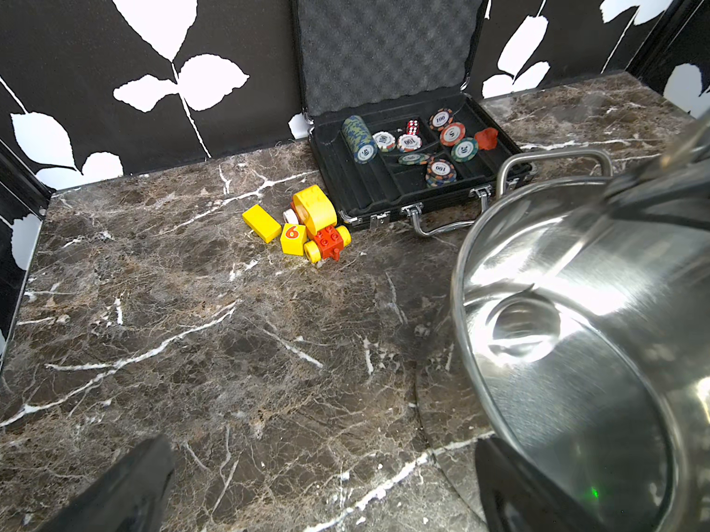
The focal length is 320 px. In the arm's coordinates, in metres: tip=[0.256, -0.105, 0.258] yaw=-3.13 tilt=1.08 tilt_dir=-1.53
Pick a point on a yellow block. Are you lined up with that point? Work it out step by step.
Yellow block: pixel (255, 217)
Spot straight below the gripper: (333, 488)
Offset right in the image ≈ -0.106 m
Offset up in the image ≈ 0.310 m
Image right, in the arm's axes = (cos(yaw), sin(yaw)) = (cos(-3.13), sin(-3.13)) = (-1.000, -0.012)
Image up, in the arm's axes = (-sin(yaw), cos(yaw)) = (0.012, -1.000)
Move = offset right * image right + offset up * image up = -0.106 * (-1.000, -0.012) + 0.310 * (0.012, -1.000) = (0.110, -0.309) m
Target = tip + move = (0.256, -0.105) + (0.110, -0.309) = (0.366, -0.414) m
Length of the move = sqrt(0.110^2 + (-0.309)^2) = 0.328 m
Lined up (within 0.02 m)? 0.328 >= 0.02, so no
